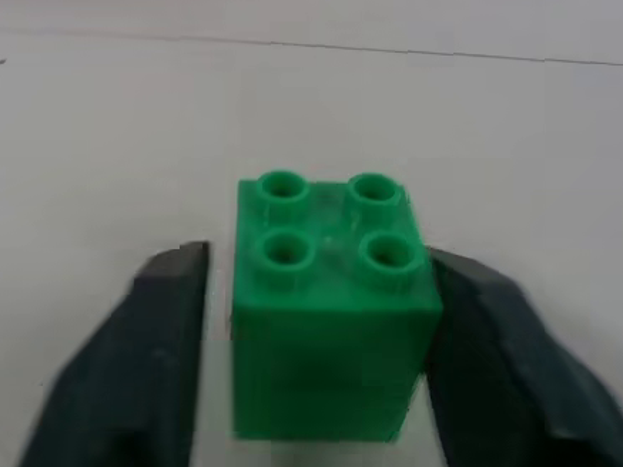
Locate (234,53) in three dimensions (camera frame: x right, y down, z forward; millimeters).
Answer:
(-35, -82, 254)

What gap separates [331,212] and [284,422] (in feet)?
0.127

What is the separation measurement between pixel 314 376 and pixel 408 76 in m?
0.181

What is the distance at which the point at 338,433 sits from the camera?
0.103 m

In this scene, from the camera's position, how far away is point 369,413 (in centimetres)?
9.9

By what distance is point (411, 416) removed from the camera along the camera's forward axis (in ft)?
0.349

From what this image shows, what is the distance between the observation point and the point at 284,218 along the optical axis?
0.311ft

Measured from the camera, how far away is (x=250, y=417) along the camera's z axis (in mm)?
100

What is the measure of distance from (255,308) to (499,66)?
0.701 ft

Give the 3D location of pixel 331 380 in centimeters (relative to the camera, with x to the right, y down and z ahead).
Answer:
(0.3, 2.5, 9.4)

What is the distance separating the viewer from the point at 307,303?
0.083 meters

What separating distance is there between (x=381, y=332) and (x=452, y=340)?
1.0 cm

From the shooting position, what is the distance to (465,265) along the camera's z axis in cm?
8.8

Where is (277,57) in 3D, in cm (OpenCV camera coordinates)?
(-1.6, -8.0, 25.3)

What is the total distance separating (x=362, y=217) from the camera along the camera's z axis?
96 millimetres

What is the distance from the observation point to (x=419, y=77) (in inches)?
9.56

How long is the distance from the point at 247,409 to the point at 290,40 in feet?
0.689
